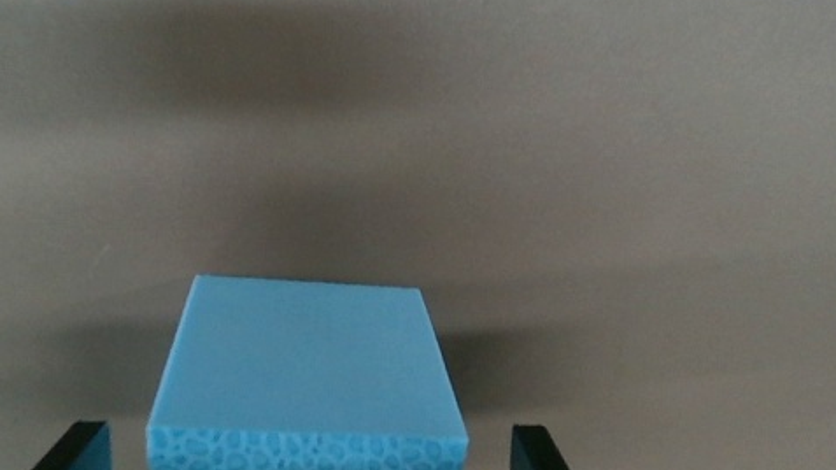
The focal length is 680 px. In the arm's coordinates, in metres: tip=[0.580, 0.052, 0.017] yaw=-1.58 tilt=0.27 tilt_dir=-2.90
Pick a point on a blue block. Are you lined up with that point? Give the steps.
Blue block: at (309, 437)
Spot straight below the gripper: (313, 438)
Gap right in the picture ≈ 0.000 m
Gap up in the picture ≈ 0.027 m
Picture right, in the arm's axes = (cos(yaw), sin(yaw)) = (cos(-1.58), sin(-1.58)) = (-0.009, -1.000)
Picture up, in the arm's axes = (-sin(yaw), cos(yaw)) = (1.000, -0.009)
Move = gap right · picture right + gap up · picture up = 0.000 · (-0.009, -1.000) + 0.027 · (1.000, -0.009) = (0.027, 0.000) m
New position = tip + move = (0.580, 0.052) + (0.027, 0.000) = (0.607, 0.052) m
Length of the move = √(0.027² + 0.000²) = 0.027 m
Lined up (within 0.02 m)? 0.027 ≥ 0.02, so no
